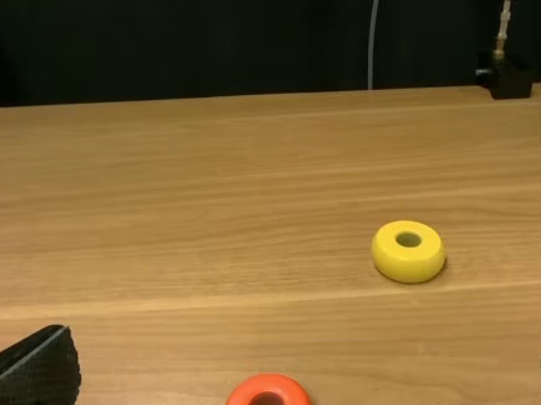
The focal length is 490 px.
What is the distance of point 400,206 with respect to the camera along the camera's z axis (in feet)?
1.269

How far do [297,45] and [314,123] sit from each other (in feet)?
0.659

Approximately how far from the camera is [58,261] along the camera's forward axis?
0.357 metres

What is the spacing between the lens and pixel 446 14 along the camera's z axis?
0.643 metres

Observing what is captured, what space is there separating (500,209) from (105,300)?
0.295m

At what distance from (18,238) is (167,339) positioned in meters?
0.170

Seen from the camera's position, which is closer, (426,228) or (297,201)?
(426,228)

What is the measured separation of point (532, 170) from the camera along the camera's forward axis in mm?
420

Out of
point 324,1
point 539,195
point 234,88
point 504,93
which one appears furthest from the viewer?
point 234,88

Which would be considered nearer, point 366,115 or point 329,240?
point 329,240

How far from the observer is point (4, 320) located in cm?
31.3

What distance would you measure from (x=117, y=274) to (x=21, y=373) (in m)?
0.279

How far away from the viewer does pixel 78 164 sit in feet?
1.574

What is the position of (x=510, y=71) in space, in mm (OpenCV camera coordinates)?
(279, -152, 543)

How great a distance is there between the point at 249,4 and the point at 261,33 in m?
0.041

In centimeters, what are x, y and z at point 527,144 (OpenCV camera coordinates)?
(25.2, -5.7, 46.0)

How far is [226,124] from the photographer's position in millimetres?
537

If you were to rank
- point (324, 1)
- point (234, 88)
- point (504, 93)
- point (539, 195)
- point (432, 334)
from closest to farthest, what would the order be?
point (432, 334) < point (539, 195) < point (504, 93) < point (324, 1) < point (234, 88)

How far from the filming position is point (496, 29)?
0.649 metres

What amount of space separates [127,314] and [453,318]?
7.77 inches

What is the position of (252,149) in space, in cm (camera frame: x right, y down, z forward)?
(-1.7, -5.3, 48.4)

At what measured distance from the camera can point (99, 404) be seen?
259 millimetres

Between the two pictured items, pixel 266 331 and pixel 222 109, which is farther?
pixel 222 109
